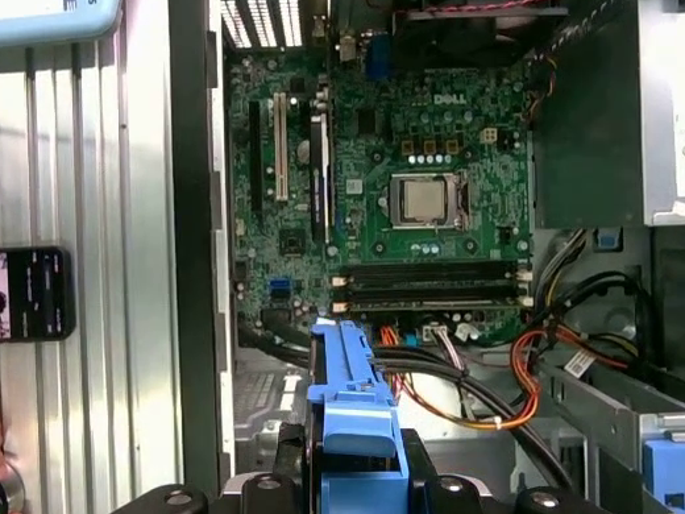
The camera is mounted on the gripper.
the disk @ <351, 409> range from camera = 137 millimeters
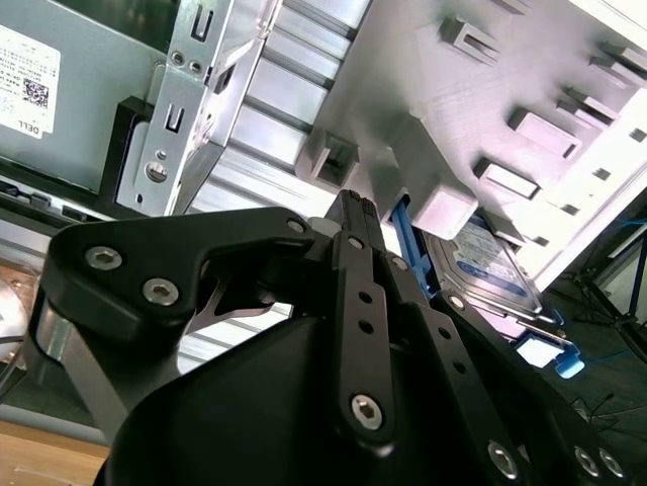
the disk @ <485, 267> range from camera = 277 millimeters
